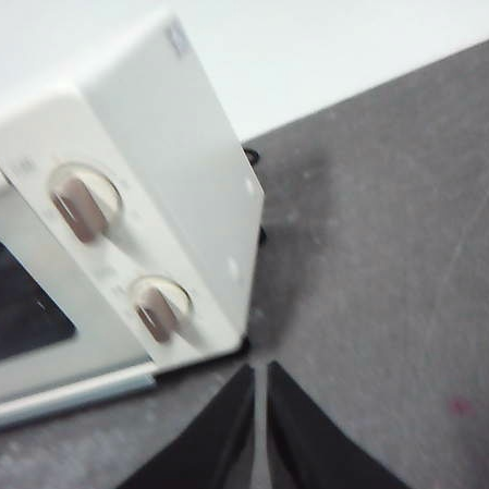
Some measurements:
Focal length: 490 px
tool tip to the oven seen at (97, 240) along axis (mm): 153
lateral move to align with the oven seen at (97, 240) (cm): 8.9 to the left
